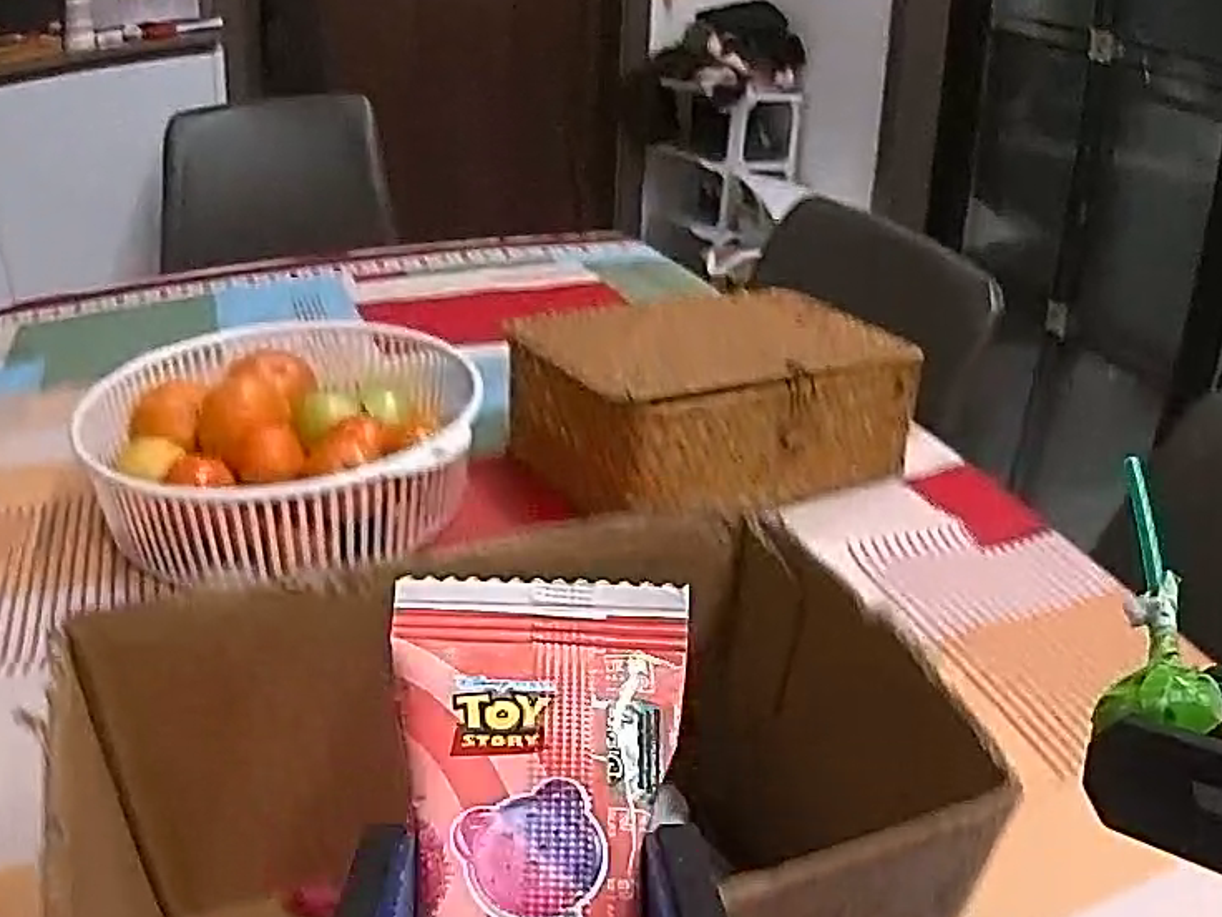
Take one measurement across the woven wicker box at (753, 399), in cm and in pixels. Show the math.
Actual span ≈ 27.5 cm
Opposite edges: (510, 407), (914, 395)
Apparent span = √((914 - 510)² + (407 - 395)²) = 404 px
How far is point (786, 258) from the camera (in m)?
1.003
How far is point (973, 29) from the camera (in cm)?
158.6
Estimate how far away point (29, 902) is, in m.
0.372
